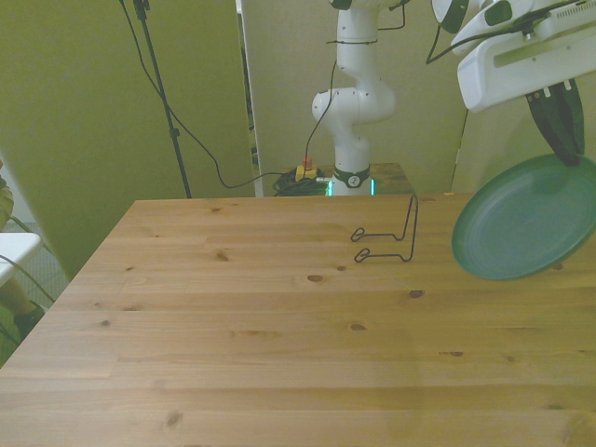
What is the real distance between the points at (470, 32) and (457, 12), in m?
0.109
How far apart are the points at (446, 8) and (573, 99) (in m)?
0.209
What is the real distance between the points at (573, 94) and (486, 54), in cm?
11.9
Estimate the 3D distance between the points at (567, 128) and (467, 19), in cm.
20.8
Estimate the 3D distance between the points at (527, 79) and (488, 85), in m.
0.048
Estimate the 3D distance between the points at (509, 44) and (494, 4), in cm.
4.8
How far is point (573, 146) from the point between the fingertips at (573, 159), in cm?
2.0
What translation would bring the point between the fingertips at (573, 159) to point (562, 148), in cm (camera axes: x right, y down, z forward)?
-1.7, -1.3, -0.4
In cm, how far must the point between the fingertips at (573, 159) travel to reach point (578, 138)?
2.6
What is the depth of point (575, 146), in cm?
43.8
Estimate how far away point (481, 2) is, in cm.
45.0
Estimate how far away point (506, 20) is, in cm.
40.7
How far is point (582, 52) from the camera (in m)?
0.427
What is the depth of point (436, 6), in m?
0.541
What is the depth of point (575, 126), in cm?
43.4
